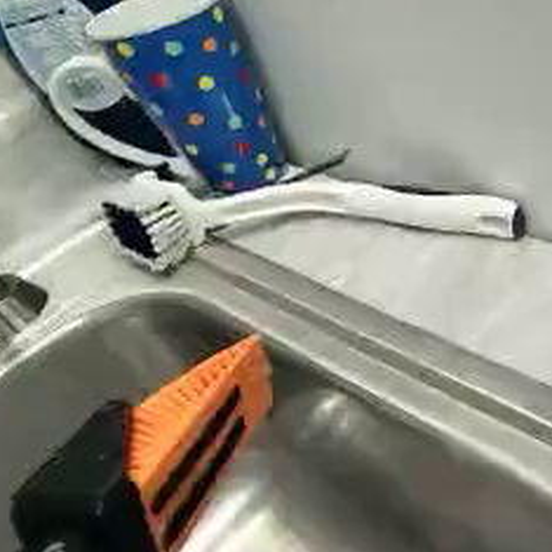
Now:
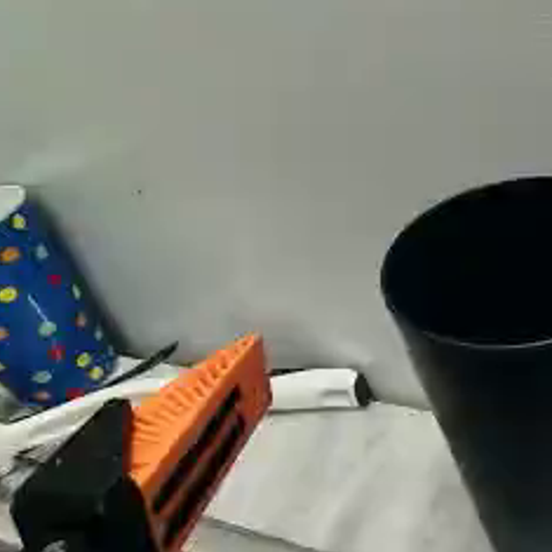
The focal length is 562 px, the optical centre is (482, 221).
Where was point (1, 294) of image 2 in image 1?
[201, 81]
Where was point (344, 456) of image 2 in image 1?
[496, 280]
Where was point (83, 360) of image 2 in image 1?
[261, 159]
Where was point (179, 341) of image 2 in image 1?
[346, 155]
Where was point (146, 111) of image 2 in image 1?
out of view
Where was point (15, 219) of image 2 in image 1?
[215, 12]
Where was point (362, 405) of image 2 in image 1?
[517, 237]
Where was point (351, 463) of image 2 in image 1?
[503, 285]
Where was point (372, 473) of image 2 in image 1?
[523, 296]
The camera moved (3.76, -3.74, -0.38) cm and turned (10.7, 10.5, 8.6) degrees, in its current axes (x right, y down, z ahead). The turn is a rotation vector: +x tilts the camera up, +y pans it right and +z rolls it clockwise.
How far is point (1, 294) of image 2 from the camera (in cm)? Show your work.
Match in image 1: (201, 81)
Lens distortion: too large to triangulate
Depth by eye ≈ 34.1 cm
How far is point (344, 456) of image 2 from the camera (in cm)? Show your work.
Match in image 1: (496, 280)
Lens distortion: small
Corrected for the turn = (496, 280) rotated by (-10.7, -10.5, -8.6) degrees = (408, 396)
Disparity in x = 408 − 344 = 64 px
Pixels from centre = 408 − 482 = -74 px
Depth = (focal length × move right − pixels from centre × move ahead) ÷ disparity = (562 × 3.76 − (-74) × (-0.38)) ÷ 64 = (2113.12 − 28.12) ÷ 64 = 2085 ÷ 64 = 32.6 cm
